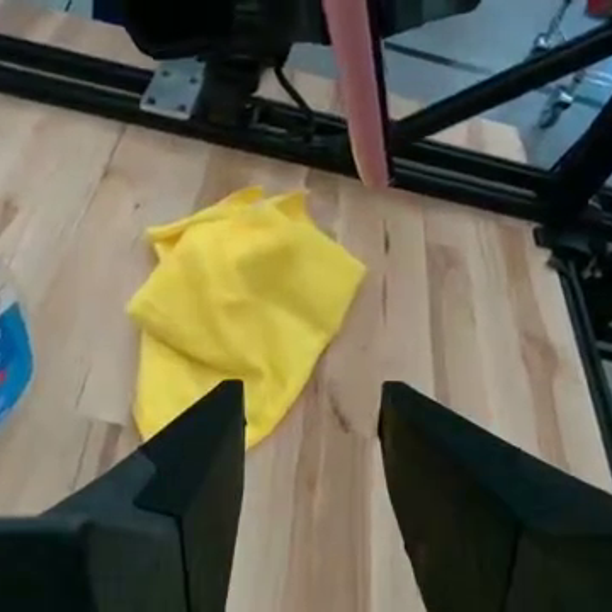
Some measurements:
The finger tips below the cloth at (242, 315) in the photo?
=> Yes.
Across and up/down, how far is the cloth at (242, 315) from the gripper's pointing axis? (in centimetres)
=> Left: 2.8 cm, down: 8.1 cm.
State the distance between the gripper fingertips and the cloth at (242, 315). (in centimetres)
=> 28.5 cm.
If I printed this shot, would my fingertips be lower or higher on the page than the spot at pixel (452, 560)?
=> Higher.
